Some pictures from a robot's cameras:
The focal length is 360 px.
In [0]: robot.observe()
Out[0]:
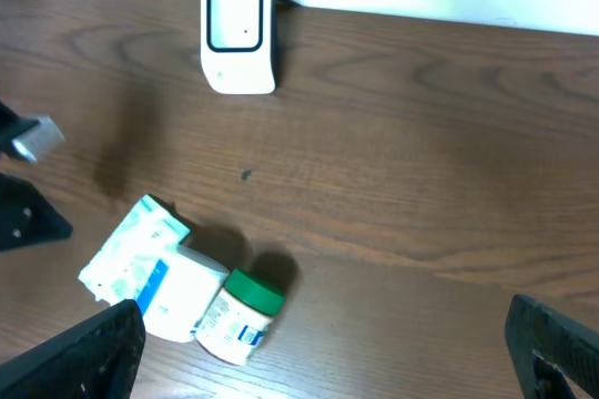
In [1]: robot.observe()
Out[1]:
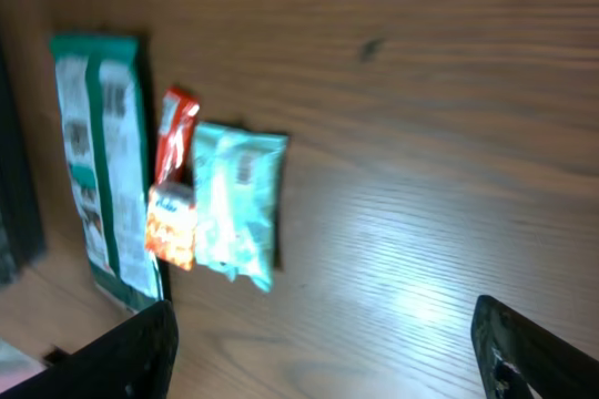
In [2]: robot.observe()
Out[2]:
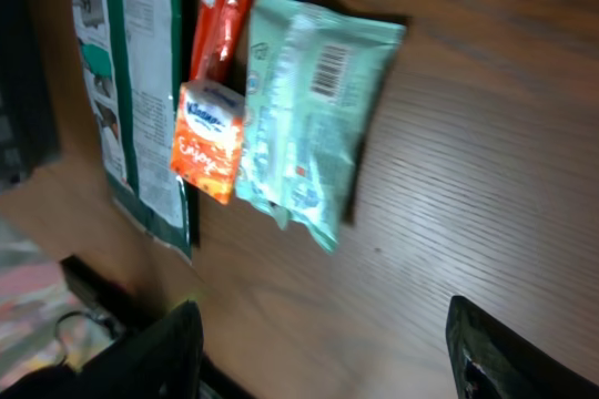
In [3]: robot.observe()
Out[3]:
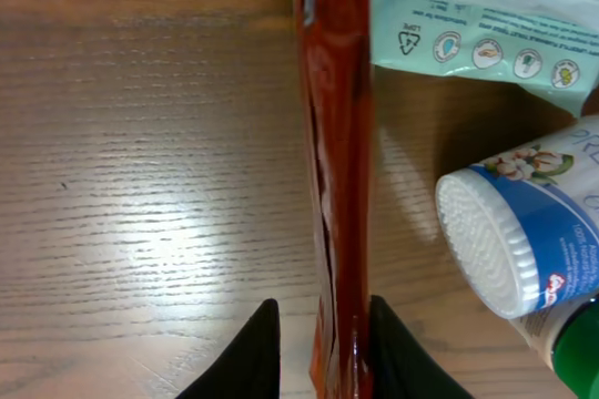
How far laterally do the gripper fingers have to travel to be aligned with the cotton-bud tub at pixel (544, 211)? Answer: right: 9.1 centimeters
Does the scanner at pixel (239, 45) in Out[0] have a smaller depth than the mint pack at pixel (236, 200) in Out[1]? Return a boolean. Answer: false
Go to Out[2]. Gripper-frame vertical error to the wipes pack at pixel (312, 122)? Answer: up: 2.8 centimeters
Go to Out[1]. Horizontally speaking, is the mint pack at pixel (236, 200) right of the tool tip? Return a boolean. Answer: false
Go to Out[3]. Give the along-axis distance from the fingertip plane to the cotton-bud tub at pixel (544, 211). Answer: 5.8 centimeters
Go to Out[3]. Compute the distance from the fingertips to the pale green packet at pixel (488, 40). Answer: 13.8 centimeters
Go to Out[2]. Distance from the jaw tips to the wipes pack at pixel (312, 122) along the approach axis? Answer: 11.8 centimeters
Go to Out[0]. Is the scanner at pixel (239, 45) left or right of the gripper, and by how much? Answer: left: 10.0 centimeters
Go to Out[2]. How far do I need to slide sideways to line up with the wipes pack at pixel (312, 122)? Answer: left: 0.4 centimeters
